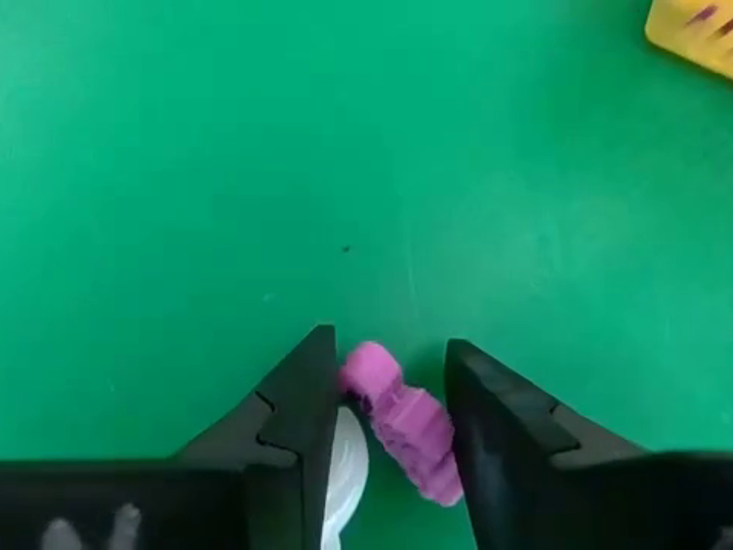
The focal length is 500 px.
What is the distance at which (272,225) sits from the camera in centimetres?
11.2

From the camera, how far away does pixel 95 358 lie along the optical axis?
0.334ft

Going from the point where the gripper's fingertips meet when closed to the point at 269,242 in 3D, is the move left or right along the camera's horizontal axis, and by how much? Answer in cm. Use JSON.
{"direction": "left", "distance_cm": 2.6}

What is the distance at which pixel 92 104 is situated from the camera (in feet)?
0.362

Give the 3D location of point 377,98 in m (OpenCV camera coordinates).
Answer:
(0.003, -0.042, 0.120)

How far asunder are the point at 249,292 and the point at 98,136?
5.0 cm

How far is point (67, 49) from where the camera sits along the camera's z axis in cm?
11.1

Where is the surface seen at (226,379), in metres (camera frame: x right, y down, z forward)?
(-0.030, 0.022, 0.105)

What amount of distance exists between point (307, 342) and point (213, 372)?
0.023 metres

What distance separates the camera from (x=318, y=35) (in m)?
0.121

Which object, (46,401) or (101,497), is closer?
(101,497)

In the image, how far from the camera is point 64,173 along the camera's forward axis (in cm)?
10.7

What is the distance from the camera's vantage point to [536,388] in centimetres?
8.5

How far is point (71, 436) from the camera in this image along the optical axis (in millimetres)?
98

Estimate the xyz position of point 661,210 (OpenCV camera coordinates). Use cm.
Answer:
(7.2, -1.6, 12.5)

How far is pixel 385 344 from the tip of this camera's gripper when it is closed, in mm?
4

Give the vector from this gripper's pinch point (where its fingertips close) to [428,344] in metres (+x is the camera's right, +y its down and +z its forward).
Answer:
(0.009, -0.003, 0.003)

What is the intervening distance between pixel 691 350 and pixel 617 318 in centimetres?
1.9

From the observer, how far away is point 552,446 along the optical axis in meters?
0.067

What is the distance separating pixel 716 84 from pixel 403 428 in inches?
4.78

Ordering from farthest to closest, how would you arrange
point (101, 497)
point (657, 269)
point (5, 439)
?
point (657, 269)
point (5, 439)
point (101, 497)

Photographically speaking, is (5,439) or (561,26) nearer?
(5,439)

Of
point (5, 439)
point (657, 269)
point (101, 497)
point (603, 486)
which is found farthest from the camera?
point (657, 269)

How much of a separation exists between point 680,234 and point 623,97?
3.7cm

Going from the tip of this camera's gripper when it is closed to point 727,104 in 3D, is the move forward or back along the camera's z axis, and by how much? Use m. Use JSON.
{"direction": "forward", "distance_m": 0.024}

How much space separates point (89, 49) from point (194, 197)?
0.143 feet
